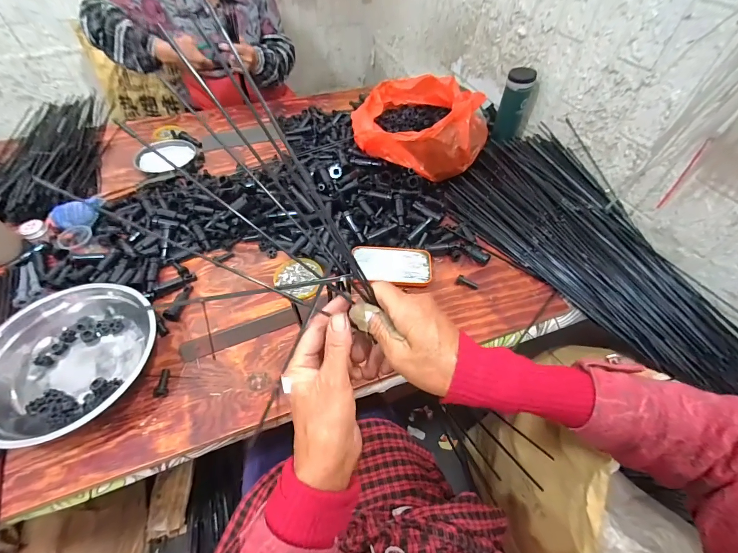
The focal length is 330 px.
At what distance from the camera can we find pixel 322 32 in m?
1.649

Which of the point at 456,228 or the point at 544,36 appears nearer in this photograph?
the point at 456,228

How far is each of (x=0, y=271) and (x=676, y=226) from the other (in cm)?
119.0

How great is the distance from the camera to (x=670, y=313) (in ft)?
1.745

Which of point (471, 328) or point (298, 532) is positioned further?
point (471, 328)

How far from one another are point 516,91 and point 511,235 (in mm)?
360

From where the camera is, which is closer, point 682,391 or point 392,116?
point 682,391

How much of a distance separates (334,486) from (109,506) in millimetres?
887

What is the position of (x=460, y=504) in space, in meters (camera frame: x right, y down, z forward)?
(0.133, 0.332, 0.484)

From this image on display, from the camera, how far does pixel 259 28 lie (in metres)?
1.155

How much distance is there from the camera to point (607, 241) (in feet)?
1.981

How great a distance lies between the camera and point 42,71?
143.1 cm

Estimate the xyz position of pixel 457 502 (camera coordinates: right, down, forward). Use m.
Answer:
(0.128, 0.330, 0.483)

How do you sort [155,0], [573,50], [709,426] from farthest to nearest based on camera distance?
1. [155,0]
2. [573,50]
3. [709,426]

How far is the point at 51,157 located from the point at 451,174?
0.921 m

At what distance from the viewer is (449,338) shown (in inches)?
10.66

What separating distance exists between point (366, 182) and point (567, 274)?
42.3 cm

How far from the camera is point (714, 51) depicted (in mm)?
486

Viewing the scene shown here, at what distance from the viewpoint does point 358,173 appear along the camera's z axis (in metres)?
0.696

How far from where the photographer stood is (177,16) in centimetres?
104.5

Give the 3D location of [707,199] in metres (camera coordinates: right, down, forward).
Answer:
(0.550, -0.125, 0.539)

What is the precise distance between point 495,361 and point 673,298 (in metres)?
0.489

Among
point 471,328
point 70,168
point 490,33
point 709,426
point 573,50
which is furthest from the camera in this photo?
point 490,33
